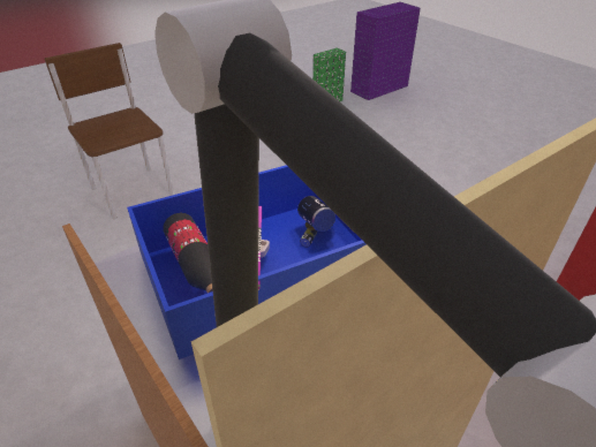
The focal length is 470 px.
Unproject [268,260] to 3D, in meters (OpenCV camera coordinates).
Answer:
(-0.085, 0.106, 1.319)

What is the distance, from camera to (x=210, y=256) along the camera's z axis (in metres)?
0.666

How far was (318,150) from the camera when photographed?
373 mm

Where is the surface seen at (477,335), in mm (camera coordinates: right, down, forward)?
(118, 74, 304)

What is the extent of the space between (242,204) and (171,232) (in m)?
0.703

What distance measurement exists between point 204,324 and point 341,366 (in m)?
0.506

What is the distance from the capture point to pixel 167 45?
0.459m

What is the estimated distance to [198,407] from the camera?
0.975 m

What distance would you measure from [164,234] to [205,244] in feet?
0.698

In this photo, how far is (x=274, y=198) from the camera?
144.1 cm

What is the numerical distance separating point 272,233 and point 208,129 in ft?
3.002

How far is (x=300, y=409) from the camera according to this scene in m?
0.597

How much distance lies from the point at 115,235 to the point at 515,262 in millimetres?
2670

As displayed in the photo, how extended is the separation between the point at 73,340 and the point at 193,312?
1423mm

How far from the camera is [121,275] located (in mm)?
1276

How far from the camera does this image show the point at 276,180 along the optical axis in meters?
1.402

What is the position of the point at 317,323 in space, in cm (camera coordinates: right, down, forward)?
(2.1, 10.9, 50.8)

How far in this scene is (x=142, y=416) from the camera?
1.834 m
